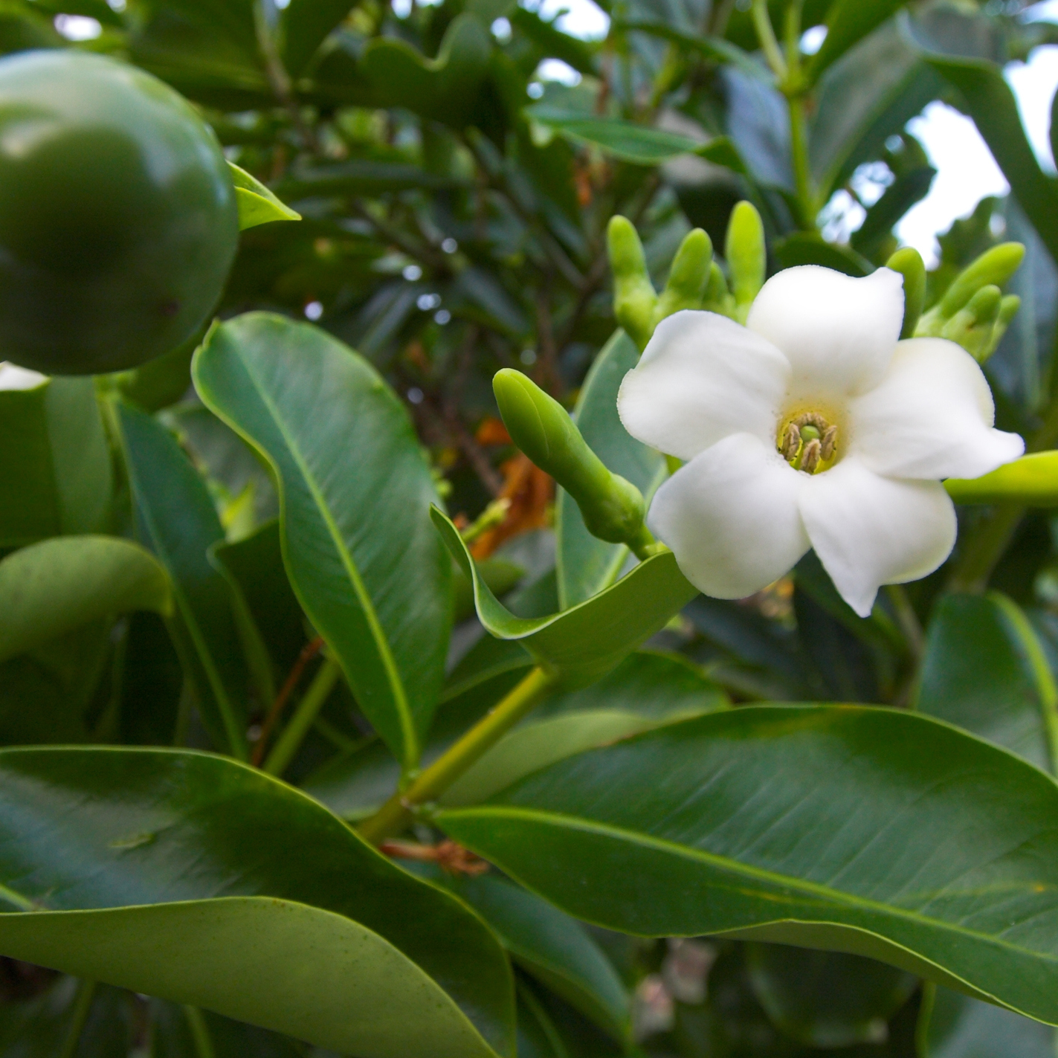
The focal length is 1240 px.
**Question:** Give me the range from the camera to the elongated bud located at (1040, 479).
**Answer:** Approximately 21.7 cm.

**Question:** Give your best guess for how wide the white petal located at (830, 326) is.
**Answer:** It measures about 2.8 cm.

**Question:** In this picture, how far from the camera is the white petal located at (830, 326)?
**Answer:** The depth is 23.3 cm.

